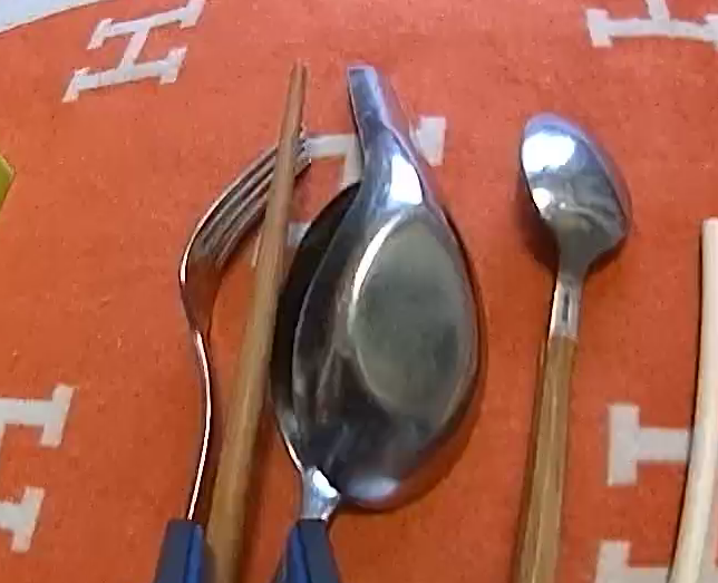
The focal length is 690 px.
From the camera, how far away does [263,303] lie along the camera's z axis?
0.143 m

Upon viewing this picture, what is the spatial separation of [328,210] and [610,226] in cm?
6.3

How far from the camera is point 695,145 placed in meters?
0.159

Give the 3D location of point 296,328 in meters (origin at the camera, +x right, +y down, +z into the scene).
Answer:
(-0.013, 0.007, 0.137)

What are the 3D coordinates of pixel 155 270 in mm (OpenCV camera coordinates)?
(-53, -6, 175)

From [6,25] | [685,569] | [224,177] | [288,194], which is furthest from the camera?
[6,25]

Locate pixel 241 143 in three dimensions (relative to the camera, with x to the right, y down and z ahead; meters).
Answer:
(-0.032, -0.042, 0.189)

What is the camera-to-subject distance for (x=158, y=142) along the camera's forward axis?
7.76 inches

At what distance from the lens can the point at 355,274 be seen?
0.132m

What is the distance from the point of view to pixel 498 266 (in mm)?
154

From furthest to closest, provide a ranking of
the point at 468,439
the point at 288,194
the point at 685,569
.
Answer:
1. the point at 288,194
2. the point at 468,439
3. the point at 685,569

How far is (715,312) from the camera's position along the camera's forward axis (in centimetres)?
13.5

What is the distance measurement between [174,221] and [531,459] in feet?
0.366

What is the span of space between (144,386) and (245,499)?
46 millimetres

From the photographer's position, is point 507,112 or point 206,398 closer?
point 206,398

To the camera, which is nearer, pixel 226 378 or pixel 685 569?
pixel 685 569

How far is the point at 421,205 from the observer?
0.137m

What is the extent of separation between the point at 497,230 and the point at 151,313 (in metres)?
0.089

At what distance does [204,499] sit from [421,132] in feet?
0.351

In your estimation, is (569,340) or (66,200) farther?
(66,200)

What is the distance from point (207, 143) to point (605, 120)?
11.1 cm

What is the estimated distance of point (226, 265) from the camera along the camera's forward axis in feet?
0.558

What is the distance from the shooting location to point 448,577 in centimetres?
12.5
